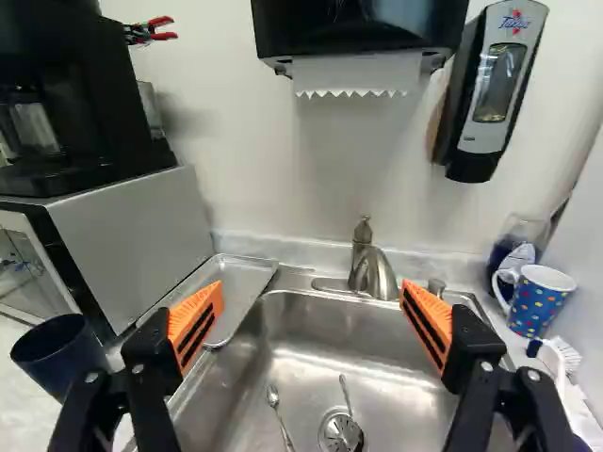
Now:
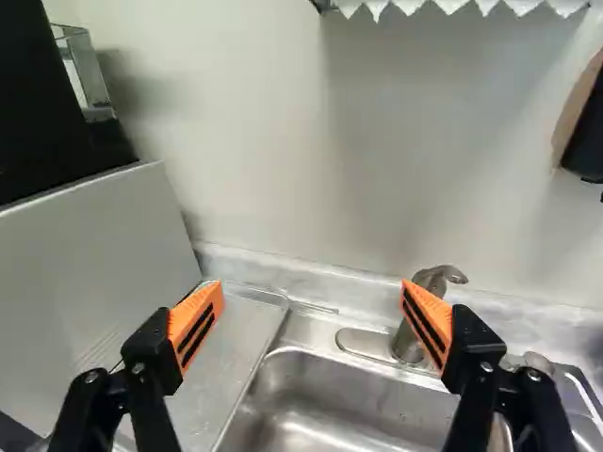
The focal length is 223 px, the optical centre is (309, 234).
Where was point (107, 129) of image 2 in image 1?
[160, 144]
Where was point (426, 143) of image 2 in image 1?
[358, 151]
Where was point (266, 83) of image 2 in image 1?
[262, 117]
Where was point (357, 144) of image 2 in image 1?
[318, 153]
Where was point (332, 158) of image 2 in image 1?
[304, 162]
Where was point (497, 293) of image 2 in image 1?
[416, 247]
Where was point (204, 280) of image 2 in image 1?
[215, 255]
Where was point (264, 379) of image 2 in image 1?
[263, 308]
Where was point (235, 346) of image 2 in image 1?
[241, 291]
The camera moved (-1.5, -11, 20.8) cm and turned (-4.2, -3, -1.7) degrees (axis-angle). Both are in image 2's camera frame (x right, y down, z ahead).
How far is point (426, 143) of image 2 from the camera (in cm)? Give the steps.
In image 1: (358, 151)
Lens distortion: small
With the camera's turn undone = (358, 151) rotated by (4.2, 3, 1.7) degrees = (375, 132)
Shift in x = 375 − 426 = -51 px
Pixels from centre = 375 − 309 = 66 px
Depth = (focal length × move right − pixels from centre × move ahead) / shift = (223 × (-1.5) − 66 × 20.8) / (-51) = (-334.5 − 1372.8) / (-51) = -1707.3 / (-51) = 33.5 cm
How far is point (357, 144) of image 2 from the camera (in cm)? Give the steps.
In image 1: (318, 153)
Lens distortion: small
With the camera's turn undone = (318, 153) rotated by (4.2, 3, 1.7) degrees = (333, 134)
Shift in x = 333 − 357 = -24 px
Pixels from centre = 333 − 309 = 24 px
Depth = (focal length × move right − pixels from centre × move ahead) / shift = (223 × (-1.5) − 24 × 20.8) / (-24) = (-334.5 − 499.2) / (-24) = -833.7 / (-24) = 34.7 cm
